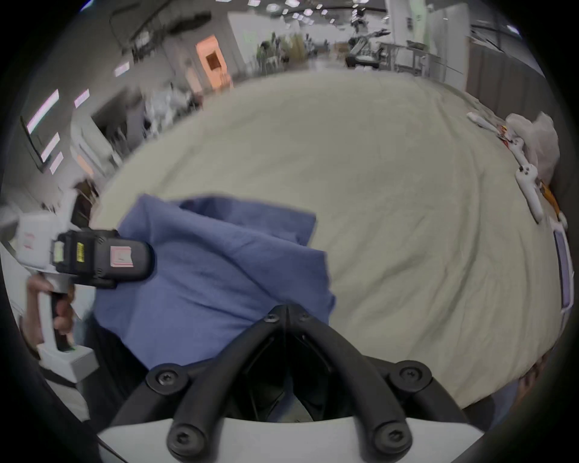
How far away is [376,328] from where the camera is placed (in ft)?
0.358

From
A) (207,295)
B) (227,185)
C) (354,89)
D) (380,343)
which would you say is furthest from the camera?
(354,89)

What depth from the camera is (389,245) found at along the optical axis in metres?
0.137

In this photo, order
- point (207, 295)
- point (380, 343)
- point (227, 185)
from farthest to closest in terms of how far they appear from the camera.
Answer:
point (227, 185), point (207, 295), point (380, 343)

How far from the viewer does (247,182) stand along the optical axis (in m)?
0.219

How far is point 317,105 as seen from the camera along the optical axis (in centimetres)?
31.2

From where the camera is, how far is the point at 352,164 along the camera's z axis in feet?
0.640

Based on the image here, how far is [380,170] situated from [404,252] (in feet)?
0.346

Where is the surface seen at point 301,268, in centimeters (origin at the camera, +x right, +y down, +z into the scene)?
(0.9, 2.9, 13.3)

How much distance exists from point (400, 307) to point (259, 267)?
121 millimetres

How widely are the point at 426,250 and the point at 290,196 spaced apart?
152 millimetres

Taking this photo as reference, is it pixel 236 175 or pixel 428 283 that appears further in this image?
pixel 236 175

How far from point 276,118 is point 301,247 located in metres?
0.309

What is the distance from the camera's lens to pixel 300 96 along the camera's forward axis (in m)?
0.372

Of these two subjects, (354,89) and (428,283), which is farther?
(354,89)

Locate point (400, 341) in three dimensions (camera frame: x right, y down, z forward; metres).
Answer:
(0.086, 0.086, 0.097)

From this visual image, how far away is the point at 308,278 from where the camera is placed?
0.131 m

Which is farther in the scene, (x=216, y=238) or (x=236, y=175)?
(x=236, y=175)

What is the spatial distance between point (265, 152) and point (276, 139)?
0.041 metres

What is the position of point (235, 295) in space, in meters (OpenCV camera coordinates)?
(-0.047, 0.056, 0.139)

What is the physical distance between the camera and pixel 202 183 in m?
0.249

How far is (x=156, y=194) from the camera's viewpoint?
28.5 centimetres

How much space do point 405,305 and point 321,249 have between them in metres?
0.089
